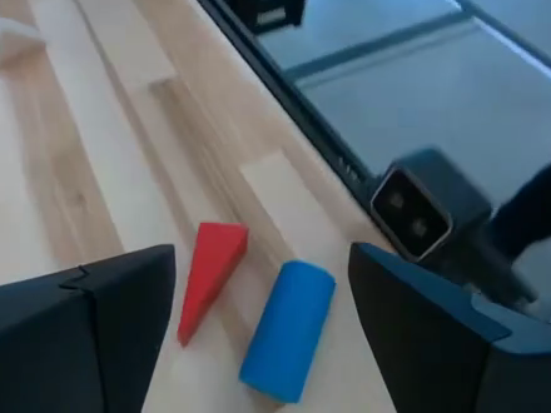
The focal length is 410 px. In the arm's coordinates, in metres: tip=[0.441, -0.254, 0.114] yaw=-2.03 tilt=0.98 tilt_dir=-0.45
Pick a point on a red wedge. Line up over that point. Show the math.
Red wedge: pixel (209, 274)
Where the gripper would land: (248, 355)
Gap right in the picture ≈ -0.019 m
Gap up in the picture ≈ 0.036 m
Picture right, in the arm's axes = (cos(yaw), sin(yaw)) = (cos(-2.03), sin(-2.03)) = (-0.443, -0.896)
Picture up, in the arm's axes = (-sin(yaw), cos(yaw)) = (0.896, -0.443)
Move = gap right × picture right + gap up × picture up = -0.019 × (-0.443, -0.896) + 0.036 × (0.896, -0.443) = (0.041, 0.001) m
Goal = tip + move = (0.441, -0.254) + (0.041, 0.001) = (0.482, -0.253) m
Length of the move = √(0.041² + 0.001²) = 0.041 m
Already lined up (within 0.02 m)? 0.041 ≥ 0.02, so no
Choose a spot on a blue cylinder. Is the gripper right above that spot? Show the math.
Blue cylinder: pixel (287, 329)
Where the gripper would land: (248, 355)
Gap right in the picture ≈ 0.017 m
Gap up in the picture ≈ 0.010 m
Picture right, in the arm's axes = (cos(yaw), sin(yaw)) = (cos(-2.03), sin(-2.03)) = (-0.443, -0.896)
Picture up, in the arm's axes = (-sin(yaw), cos(yaw)) = (0.896, -0.443)
Move = gap right × picture right + gap up × picture up = 0.017 × (-0.443, -0.896) + 0.010 × (0.896, -0.443) = (0.001, -0.020) m
Goal = tip + move = (0.441, -0.254) + (0.001, -0.020) = (0.442, -0.274) m
Length of the move = √(0.001² + (-0.020)²) = 0.02002 m
Lined up (within 0.02 m)? 0.02002 ≥ 0.02, so no
